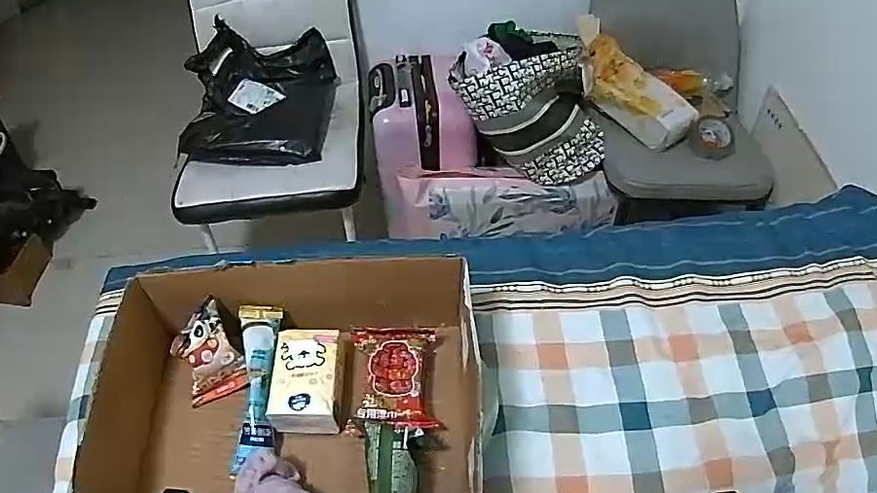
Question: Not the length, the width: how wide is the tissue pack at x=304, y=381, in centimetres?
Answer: 7.0cm.

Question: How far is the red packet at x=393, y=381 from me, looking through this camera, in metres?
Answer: 0.557m.

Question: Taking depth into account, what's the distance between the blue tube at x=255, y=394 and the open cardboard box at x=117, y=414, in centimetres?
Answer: 13.8cm.

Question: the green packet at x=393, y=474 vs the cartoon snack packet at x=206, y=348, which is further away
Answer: The cartoon snack packet.

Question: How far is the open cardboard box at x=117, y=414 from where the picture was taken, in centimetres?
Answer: 49.9cm.

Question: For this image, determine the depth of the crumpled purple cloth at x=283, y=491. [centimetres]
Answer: 48.6cm.

